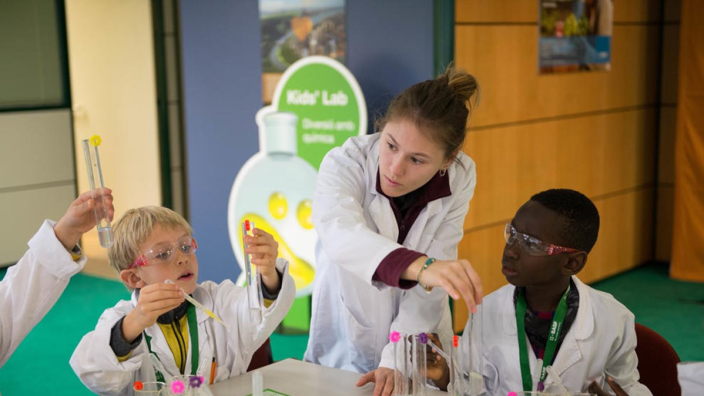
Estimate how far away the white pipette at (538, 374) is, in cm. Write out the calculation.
Edge pixels: (537, 359), (537, 390)
Physical size: about 5.3 cm
Size in pixels = 390 - 359 = 31 px
Focal length: about 1610 px
Distance = focal length * physical size / size in pixels = 1610 * 5.3 / 31 = 275.3 cm
